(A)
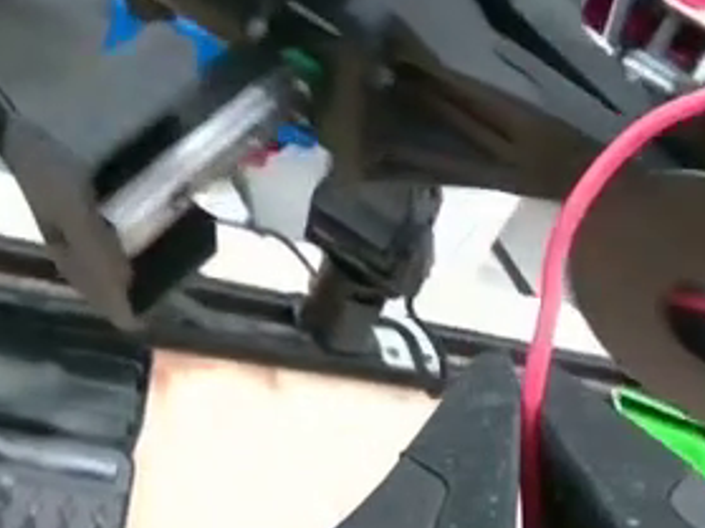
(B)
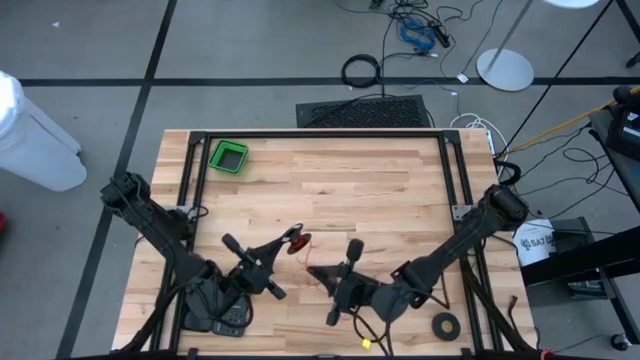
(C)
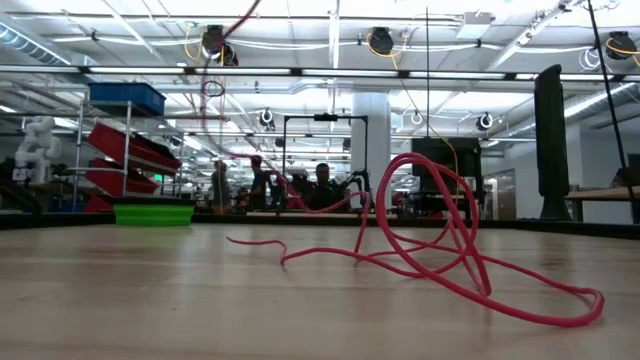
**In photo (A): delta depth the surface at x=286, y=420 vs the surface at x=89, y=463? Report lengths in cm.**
11.6

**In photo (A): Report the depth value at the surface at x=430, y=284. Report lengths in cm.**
77.7

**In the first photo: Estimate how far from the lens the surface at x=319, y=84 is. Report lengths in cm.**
17.6

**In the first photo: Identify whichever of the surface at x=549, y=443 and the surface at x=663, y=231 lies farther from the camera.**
surface at x=663, y=231

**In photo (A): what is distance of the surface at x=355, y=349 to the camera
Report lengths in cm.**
61.3

